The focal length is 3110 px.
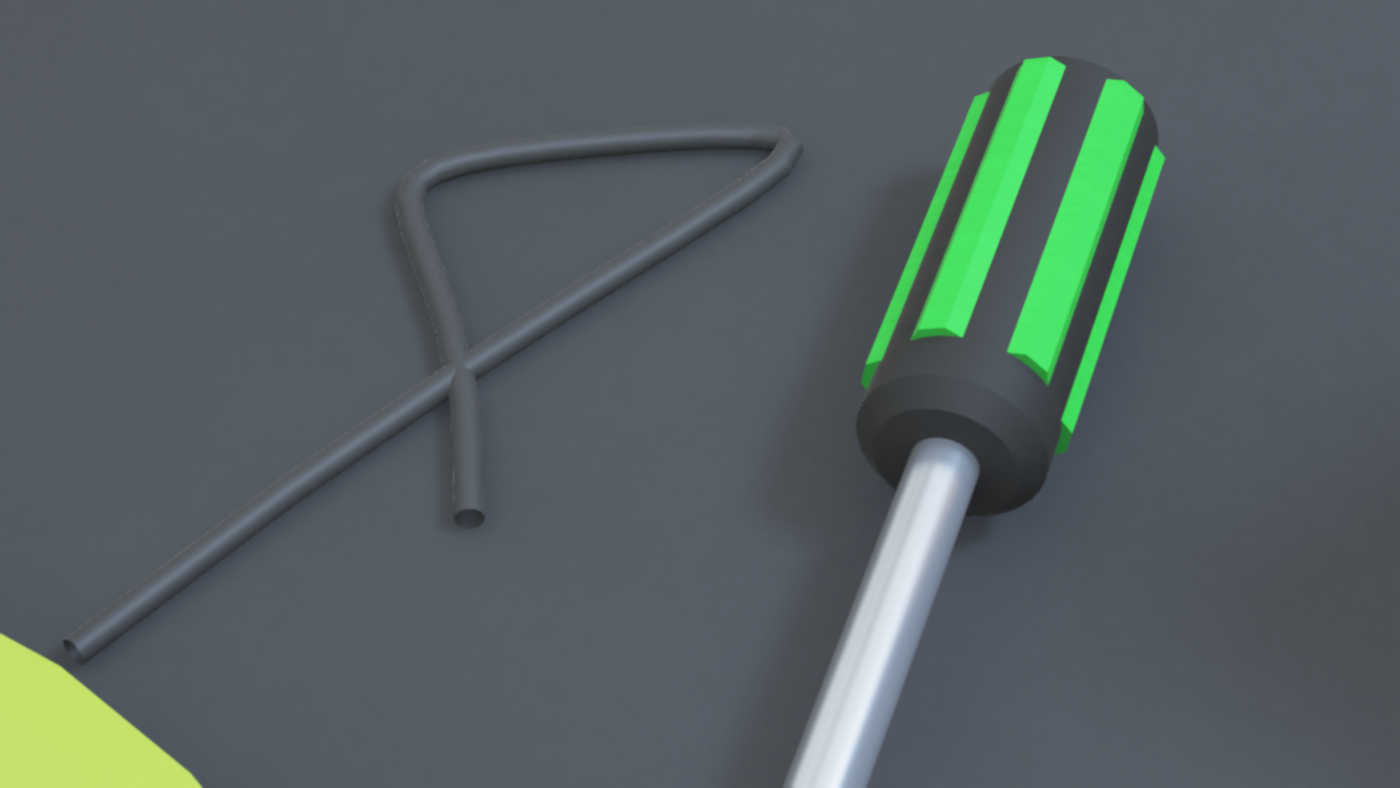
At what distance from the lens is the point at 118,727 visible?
35.4cm

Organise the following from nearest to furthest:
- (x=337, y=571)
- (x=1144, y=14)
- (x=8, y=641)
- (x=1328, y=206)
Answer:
(x=8, y=641) → (x=337, y=571) → (x=1328, y=206) → (x=1144, y=14)

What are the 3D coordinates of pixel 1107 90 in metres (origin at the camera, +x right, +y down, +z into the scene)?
(0.055, -0.041, 0.417)

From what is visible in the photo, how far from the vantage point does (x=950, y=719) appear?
0.375 metres

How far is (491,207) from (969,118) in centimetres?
6.8

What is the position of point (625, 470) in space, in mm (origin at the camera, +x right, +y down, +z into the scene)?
(-10, 10, 403)

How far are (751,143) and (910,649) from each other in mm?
105

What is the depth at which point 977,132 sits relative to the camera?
41.9 cm

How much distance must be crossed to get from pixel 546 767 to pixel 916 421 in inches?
2.44

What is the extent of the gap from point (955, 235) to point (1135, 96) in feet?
0.127

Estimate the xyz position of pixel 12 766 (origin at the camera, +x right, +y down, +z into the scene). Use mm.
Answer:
(-78, 42, 352)

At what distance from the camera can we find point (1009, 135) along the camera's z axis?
0.409 meters

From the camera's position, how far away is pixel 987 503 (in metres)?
0.389

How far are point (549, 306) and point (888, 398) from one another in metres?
0.057

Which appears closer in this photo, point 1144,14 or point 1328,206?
point 1328,206

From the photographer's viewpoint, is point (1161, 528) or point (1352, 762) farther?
point (1161, 528)

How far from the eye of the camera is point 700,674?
0.380 meters

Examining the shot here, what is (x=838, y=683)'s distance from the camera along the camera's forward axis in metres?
0.357

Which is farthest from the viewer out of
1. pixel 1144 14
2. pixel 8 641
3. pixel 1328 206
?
pixel 1144 14

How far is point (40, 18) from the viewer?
18.32 inches

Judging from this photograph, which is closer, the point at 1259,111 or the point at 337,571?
the point at 337,571

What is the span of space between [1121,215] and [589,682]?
96 mm

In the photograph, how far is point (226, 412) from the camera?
41.0 cm
